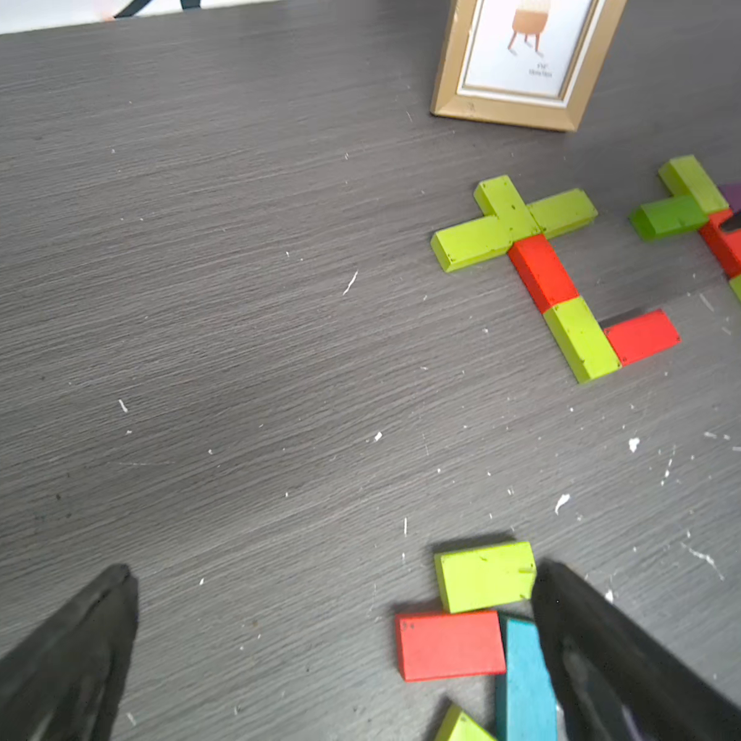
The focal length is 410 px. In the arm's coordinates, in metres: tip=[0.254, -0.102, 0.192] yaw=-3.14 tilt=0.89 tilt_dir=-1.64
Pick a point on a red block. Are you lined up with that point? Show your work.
Red block: pixel (447, 644)
Where the gripper would land if it went straight down: (303, 569)
Error right in the image ≈ 0.083 m
Error up in the image ≈ -0.036 m
Image right, in the arm's axes = (cos(yaw), sin(yaw)) = (cos(-3.14), sin(-3.14)) = (-1.000, -0.002)
Image up, in the arm's axes = (-sin(yaw), cos(yaw)) = (0.002, -1.000)
Move = error right * image right + error up * image up = 0.083 * (-1.000, -0.002) + (-0.036) * (0.002, -1.000) = (-0.083, 0.036) m
Target = tip + move = (0.254, -0.102) + (-0.083, 0.036) = (0.171, -0.066) m
Distance to move = sqrt((-0.083)^2 + 0.036^2) = 0.090 m
Lined up (within 0.02 m)? 0.090 >= 0.02, so no
